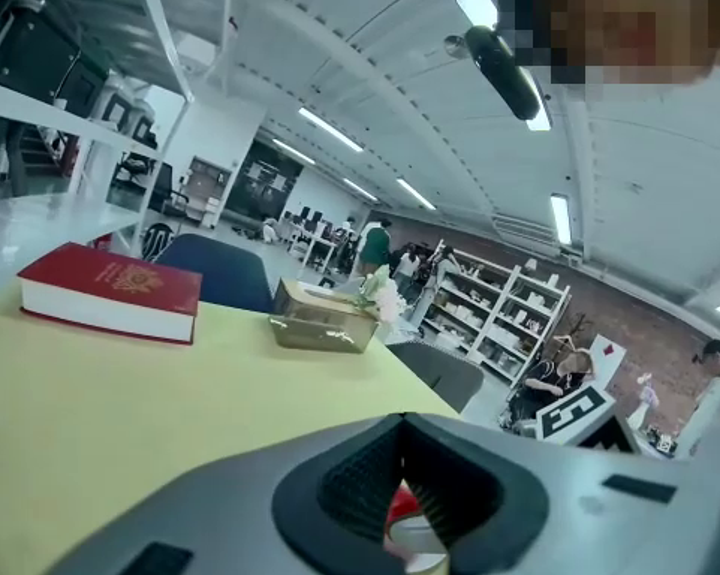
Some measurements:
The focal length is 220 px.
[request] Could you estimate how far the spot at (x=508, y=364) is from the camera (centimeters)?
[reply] 329.8 cm, roughly.
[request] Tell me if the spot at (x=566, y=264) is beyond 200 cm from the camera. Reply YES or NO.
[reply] YES
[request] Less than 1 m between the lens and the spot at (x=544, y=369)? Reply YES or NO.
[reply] NO
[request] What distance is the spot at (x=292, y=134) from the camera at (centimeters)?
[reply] Somewhere near 494.4 cm.
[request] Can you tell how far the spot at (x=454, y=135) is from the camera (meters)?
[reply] Close to 2.622 m.
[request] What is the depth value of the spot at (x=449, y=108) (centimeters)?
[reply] It's about 218.2 cm away.
